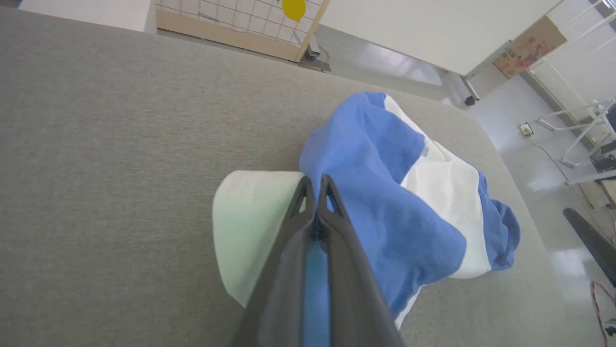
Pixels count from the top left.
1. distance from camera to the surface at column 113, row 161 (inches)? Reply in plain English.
Looking through the camera, the surface at column 113, row 161 is about 7.0 inches away.
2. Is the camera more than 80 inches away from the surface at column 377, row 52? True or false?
False
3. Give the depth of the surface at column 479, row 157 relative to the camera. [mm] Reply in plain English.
The depth of the surface at column 479, row 157 is 478 millimeters.
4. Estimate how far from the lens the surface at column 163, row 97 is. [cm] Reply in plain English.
The z-distance from the camera to the surface at column 163, row 97 is 22.1 centimeters.
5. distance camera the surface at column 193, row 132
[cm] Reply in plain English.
Seen from the camera, the surface at column 193, row 132 lies at a depth of 21.7 centimeters.
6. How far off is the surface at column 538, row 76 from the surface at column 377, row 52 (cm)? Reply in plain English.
A straight line from the surface at column 377, row 52 to the surface at column 538, row 76 would be 267.4 centimeters long.
